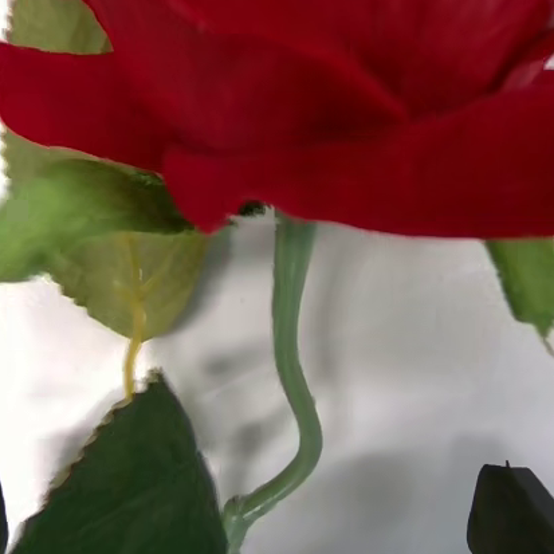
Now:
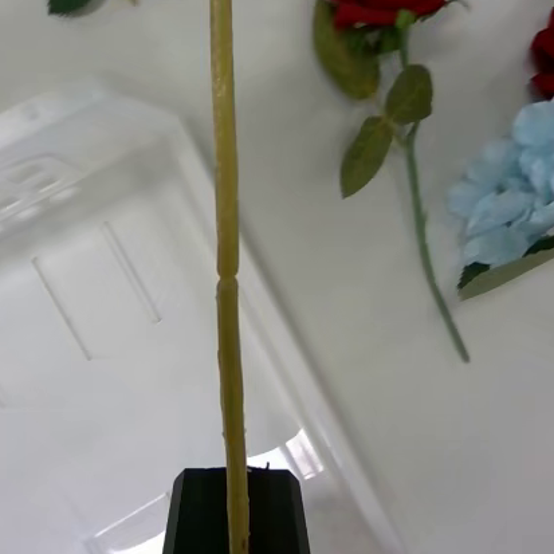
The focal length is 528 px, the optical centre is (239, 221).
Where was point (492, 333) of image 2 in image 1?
out of view
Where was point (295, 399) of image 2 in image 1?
out of view
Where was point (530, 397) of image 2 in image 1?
out of view
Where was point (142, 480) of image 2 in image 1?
out of view
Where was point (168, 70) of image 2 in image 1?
out of view
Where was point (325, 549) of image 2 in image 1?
out of view
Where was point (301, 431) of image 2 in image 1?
out of view
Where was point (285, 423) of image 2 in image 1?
out of view
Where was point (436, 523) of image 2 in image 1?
out of view
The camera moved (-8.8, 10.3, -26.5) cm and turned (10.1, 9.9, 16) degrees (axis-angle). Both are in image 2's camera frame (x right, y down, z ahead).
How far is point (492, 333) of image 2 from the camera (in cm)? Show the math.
In image 1: out of view, so can't triangulate
Estimated depth: about 39.8 cm
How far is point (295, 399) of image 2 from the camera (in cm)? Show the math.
In image 1: out of view, so can't triangulate
Estimated depth: about 36.2 cm
